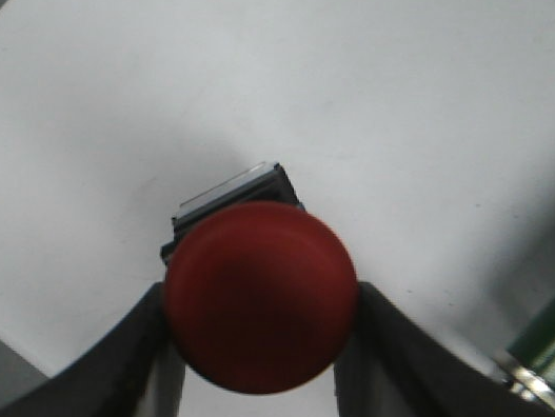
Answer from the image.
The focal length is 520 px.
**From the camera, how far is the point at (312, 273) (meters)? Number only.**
0.104

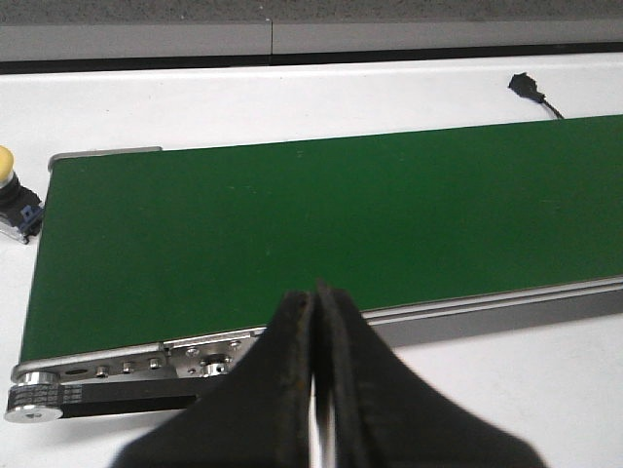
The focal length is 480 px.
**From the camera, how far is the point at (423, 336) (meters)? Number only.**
0.353

